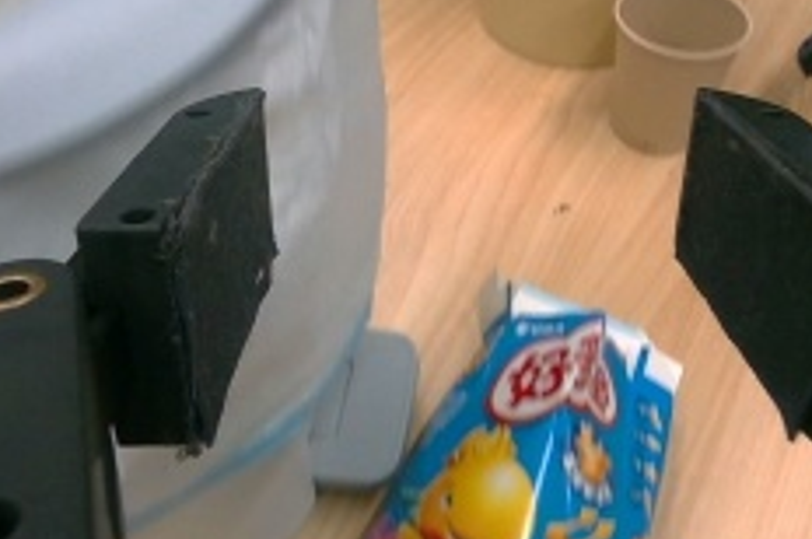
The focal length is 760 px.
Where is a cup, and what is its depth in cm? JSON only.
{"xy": [680, 22], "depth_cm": 45.2}
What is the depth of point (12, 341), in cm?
6.2
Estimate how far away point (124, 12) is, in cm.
13.1
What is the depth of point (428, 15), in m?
0.562
